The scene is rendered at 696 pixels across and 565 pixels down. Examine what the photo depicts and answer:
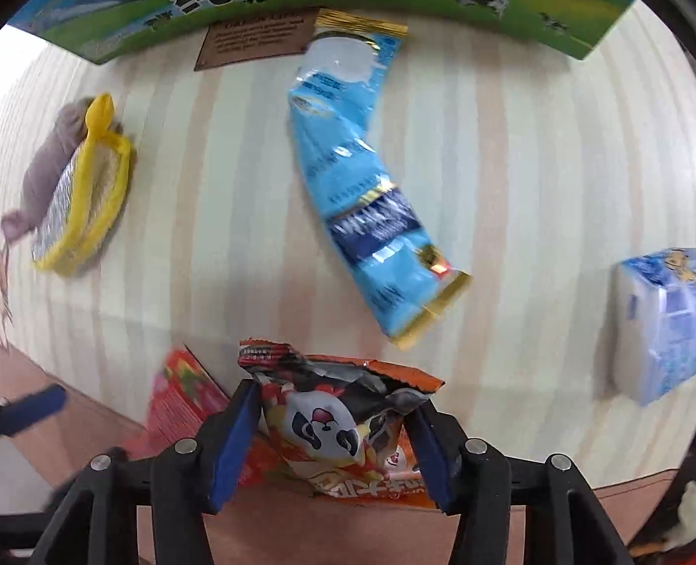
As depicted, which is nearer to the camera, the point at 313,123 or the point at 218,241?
the point at 313,123

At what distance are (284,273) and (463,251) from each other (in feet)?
0.274

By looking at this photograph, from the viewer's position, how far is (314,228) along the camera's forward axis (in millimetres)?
138

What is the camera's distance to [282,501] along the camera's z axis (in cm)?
15.1

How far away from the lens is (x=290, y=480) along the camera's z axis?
148 millimetres

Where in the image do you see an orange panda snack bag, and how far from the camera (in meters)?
(332, 417), 0.098 meters

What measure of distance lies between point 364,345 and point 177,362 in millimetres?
106

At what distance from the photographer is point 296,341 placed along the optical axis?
0.468 ft

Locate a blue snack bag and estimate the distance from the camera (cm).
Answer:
(361,180), 11.4 cm

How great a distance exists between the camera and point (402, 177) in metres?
0.132

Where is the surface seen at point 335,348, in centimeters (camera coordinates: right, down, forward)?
(-0.6, 3.1, 14.1)

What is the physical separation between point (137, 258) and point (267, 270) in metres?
0.089

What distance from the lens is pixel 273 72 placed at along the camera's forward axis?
0.133 m

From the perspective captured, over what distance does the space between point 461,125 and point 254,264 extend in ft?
0.403

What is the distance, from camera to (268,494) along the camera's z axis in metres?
0.152

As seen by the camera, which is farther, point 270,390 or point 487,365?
point 487,365

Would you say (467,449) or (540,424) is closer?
(467,449)

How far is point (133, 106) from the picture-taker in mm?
145

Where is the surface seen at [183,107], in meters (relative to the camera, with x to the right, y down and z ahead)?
(-0.096, -0.108, 0.141)
